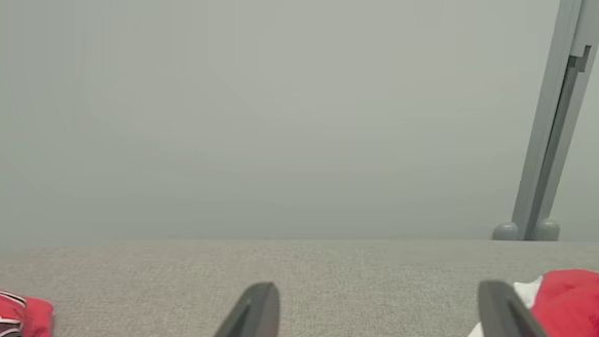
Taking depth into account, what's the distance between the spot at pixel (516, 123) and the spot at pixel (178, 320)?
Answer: They're about 21.4 in apart.
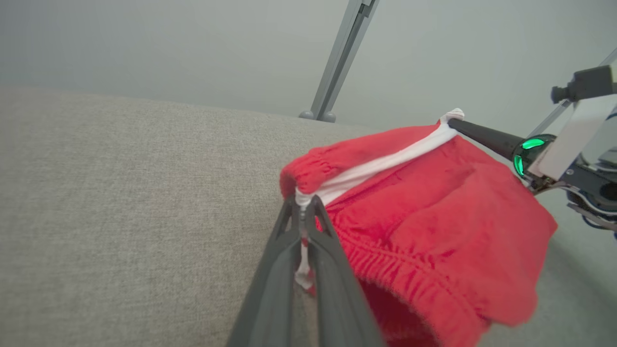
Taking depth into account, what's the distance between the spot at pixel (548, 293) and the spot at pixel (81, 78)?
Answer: They're about 28.5 in apart.
